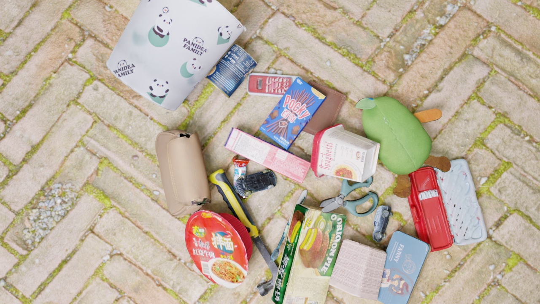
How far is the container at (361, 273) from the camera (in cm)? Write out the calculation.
Endpoints: (367, 245), (351, 295)
Actual span ≈ 11.9 cm
Span in the image = √((367 - 351)² + (295 - 245)²) = 52 px
Focal length ≈ 390 px
Depth = focal length · actual span / span in the image = 390 · 11.9 / 52 = 89.2 cm
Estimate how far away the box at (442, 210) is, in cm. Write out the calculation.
Endpoints: (425, 167), (446, 248)
Actual span ≈ 20.0 cm
Span in the image = √((446 - 425)² + (248 - 167)²) = 84 px
Depth = focal length · actual span / span in the image = 390 · 20.0 / 84 = 92.9 cm
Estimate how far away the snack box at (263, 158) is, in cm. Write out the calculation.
Endpoints: (228, 136), (307, 173)
Actual span ≈ 21.0 cm
Span in the image = √((307 - 228)² + (173 - 136)²) = 87 px
Depth = focal length · actual span / span in the image = 390 · 21.0 / 87 = 94.1 cm
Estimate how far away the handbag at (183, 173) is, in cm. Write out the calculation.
Endpoints: (174, 130), (191, 213)
Actual span ≈ 20.0 cm
Span in the image = √((191 - 174)² + (213 - 130)²) = 85 px
Depth = focal length · actual span / span in the image = 390 · 20.0 / 85 = 91.8 cm
